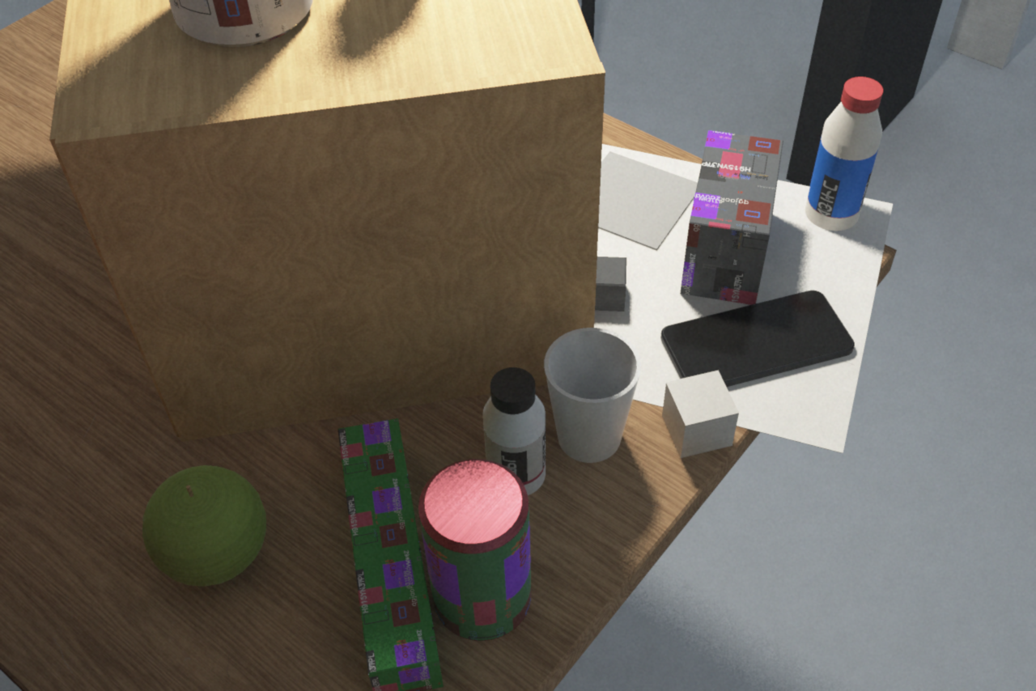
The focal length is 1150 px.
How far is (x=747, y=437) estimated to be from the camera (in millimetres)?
865

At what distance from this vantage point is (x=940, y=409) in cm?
198.6

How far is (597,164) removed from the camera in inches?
28.68

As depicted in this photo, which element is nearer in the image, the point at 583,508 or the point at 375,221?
the point at 375,221

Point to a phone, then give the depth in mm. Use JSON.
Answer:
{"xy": [758, 339], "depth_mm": 906}

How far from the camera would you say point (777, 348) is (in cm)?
90.0

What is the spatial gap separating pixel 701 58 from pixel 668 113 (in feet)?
0.715

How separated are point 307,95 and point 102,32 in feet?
0.495

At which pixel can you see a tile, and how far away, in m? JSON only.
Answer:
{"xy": [641, 200], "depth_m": 1.022}

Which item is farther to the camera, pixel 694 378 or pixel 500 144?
pixel 694 378

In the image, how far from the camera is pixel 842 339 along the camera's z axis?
0.904m

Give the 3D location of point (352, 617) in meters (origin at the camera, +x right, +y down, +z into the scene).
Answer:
(-0.111, 0.183, 0.768)

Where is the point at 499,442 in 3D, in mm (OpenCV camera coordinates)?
(-12, 66, 778)

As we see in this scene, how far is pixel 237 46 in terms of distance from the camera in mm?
699

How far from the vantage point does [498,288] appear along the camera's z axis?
79.9cm

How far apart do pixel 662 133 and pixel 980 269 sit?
713 mm

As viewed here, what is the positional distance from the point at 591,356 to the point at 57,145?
38.3cm

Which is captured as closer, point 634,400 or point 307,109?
point 307,109

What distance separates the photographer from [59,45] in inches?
47.11
